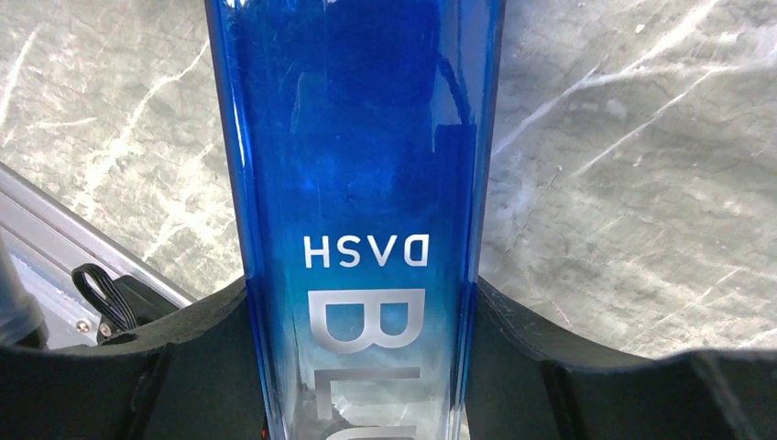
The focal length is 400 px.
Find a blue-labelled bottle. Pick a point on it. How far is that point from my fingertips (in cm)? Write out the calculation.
Where the fingertips would meet: at (371, 269), depth ≈ 14.9 cm
Blue-labelled bottle: at (357, 78), depth ≈ 9.1 cm
Forward = object depth − fingertip depth = 9.1 − 14.9 = -5.8 cm
Right of the fingertips ≈ -0.1 cm
Down from the fingertips ≈ -5.0 cm
Distance = √(forward² + right² + down²) = √((-5.8)² + (-0.1)² + (-5.0)²) = 7.7 cm
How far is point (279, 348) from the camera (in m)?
0.108
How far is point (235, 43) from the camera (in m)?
0.091
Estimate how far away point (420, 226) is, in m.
0.100
